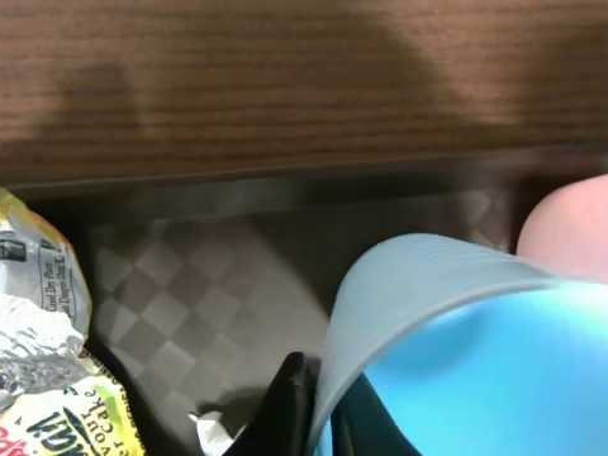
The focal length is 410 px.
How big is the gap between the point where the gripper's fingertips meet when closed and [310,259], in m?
0.06

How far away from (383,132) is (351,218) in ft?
0.11

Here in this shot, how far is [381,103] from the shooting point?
151 mm

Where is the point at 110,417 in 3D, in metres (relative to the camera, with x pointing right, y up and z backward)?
(-0.062, -0.061, -0.134)

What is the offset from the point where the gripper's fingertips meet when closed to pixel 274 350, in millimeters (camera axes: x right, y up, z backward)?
(-13, -10, -53)

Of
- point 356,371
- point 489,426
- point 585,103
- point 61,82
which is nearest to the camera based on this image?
point 356,371

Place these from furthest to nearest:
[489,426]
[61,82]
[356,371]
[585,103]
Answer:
[585,103] → [61,82] → [489,426] → [356,371]

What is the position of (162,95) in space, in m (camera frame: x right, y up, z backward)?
(-0.048, 0.045, -0.143)

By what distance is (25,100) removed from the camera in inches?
5.44

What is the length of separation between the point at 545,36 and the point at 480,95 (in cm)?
3.7

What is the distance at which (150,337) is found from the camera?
143mm

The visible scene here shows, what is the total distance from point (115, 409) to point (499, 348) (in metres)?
0.12

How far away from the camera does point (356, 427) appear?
6.1cm

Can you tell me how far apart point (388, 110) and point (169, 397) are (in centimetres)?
12.9

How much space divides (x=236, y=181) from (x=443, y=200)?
0.251 ft

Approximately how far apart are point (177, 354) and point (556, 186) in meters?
0.16

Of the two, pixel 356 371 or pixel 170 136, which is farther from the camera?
pixel 170 136

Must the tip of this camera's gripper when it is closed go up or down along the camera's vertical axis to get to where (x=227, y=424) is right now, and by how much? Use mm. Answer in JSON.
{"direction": "down", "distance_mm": 36}

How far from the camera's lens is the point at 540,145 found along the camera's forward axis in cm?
15.8

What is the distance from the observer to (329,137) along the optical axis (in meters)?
0.15

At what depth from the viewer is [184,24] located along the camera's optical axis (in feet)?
0.47

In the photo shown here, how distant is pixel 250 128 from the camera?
0.478ft

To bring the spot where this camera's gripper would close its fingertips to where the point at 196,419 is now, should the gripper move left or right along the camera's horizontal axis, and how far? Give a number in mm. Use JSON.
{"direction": "left", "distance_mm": 40}

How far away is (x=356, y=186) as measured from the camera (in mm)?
148

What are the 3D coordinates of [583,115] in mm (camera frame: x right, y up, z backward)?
(112, 45, -160)

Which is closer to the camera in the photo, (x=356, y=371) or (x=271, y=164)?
(x=356, y=371)
